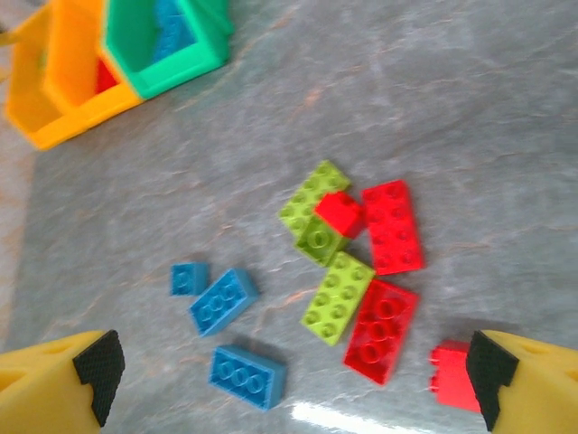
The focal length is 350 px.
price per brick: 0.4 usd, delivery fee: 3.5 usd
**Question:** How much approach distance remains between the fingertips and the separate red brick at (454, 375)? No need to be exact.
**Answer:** That'd be 7 centimeters.

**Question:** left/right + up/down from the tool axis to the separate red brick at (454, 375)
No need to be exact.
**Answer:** Correction is 9 centimeters right and 10 centimeters down.

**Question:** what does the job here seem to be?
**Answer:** it looks like toy bricks are being picked up and sorted into bins.

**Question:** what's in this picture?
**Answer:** it shows colourful toy bricks on a grey surface with a couple of plastic bins in the corner and a gripper reaching in.

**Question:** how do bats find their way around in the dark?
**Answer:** many bats use echolocation, making sounds and listening for the echoes.

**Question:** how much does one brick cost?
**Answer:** 0.4 usd

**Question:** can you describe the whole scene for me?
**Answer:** a bunch of red, green and blue toy bricks are scattered on a grey, marbled surface. an orange bin and a green bin sit in the top left corner, with some pieces inside. yellow gripper fingers with dark tips poke in from both sides at the bottom.

